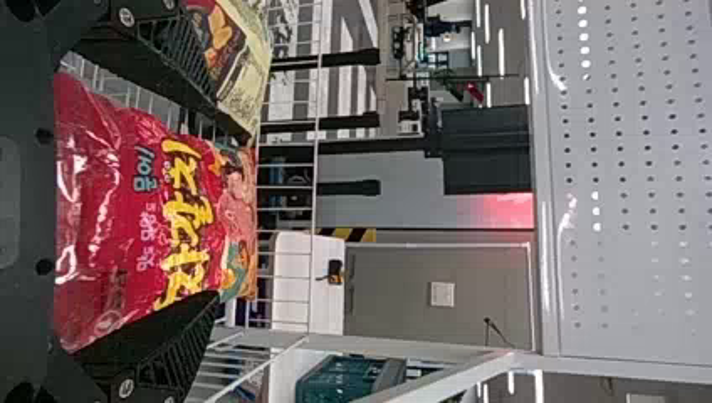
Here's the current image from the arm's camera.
Query: Which is the far one, the spot at pixel [234, 26] or the spot at pixel [452, 136]?
Result: Looks like the spot at pixel [452, 136].
Query: What depth does the camera see the red snack bag at?
Result: It's roughly 21.4 cm from the lens.
Query: From where the camera sits, does the spot at pixel [685, 272] lie nearer than the spot at pixel [333, 319]? Reply YES or NO.
Result: YES.
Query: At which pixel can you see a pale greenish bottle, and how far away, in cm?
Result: This image doesn't seem to have a pale greenish bottle in it.
